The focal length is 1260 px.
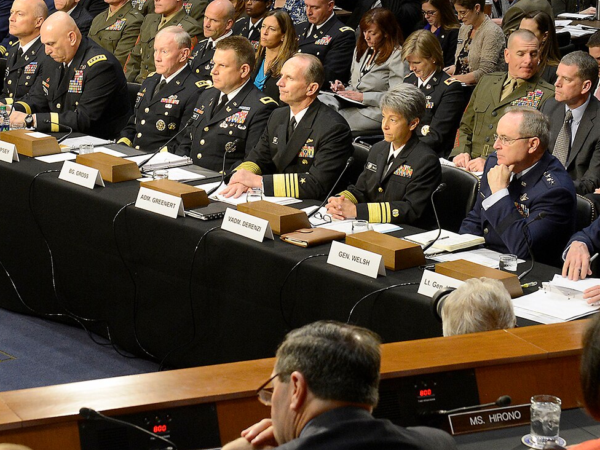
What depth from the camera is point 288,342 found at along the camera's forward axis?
2.09m

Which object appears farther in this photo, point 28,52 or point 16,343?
point 28,52

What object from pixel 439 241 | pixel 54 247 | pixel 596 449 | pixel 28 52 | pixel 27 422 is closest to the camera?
pixel 596 449

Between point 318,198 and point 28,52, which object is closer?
point 318,198

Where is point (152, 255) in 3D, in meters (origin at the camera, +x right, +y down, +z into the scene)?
(-0.55, 0.11, 4.69)

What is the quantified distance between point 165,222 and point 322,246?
66 centimetres

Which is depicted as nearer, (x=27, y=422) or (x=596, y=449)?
(x=596, y=449)

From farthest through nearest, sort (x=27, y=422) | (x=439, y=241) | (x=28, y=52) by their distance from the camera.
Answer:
(x=28, y=52)
(x=439, y=241)
(x=27, y=422)

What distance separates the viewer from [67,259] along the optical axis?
508 cm

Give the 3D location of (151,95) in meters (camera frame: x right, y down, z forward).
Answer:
(-0.73, -0.64, 6.18)

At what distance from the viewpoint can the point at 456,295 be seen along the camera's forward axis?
10.6ft

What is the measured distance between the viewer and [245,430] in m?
2.33

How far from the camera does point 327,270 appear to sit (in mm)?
4029

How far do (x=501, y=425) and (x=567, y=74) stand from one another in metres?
3.01

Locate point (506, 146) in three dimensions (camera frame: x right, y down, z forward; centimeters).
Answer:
(73, -28, 448)

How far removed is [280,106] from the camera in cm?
571

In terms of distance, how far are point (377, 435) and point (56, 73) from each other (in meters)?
4.78

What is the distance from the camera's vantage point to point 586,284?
12.4ft

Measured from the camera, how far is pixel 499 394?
2.86 m

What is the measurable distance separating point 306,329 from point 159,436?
20.7 inches

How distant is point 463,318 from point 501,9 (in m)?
6.54

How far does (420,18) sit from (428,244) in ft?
16.4

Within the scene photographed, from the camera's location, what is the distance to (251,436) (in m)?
2.20
